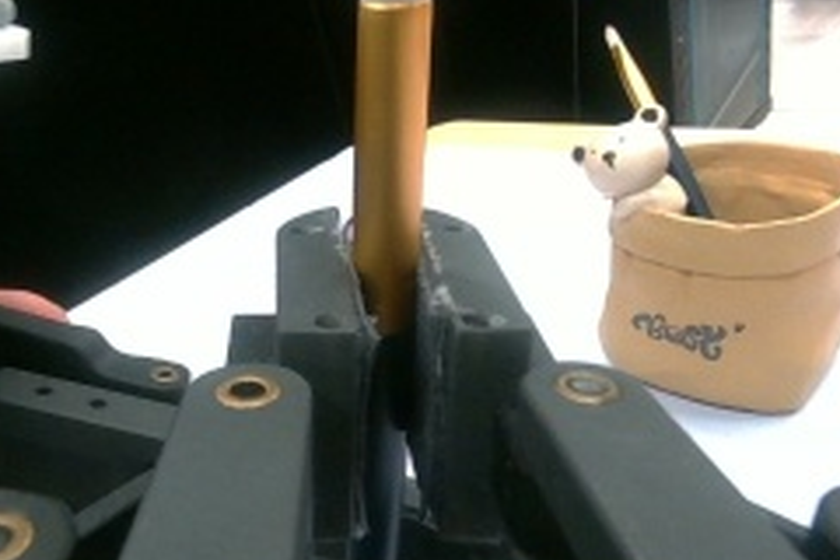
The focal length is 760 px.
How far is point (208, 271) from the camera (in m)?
0.495
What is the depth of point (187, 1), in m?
1.246
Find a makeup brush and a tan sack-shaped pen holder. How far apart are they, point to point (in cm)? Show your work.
Makeup brush: pixel (393, 61), depth ≈ 8.8 cm
Tan sack-shaped pen holder: pixel (729, 288), depth ≈ 24.5 cm
Offset in the image plane ≈ 12.7 cm
Depth offset = 24.5 - 8.8 = 15.7 cm
Straight-line distance = √(offset in the image plane² + depth offset²) = √(12.7² + 15.7²) = 20.2 cm
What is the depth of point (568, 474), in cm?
6.3
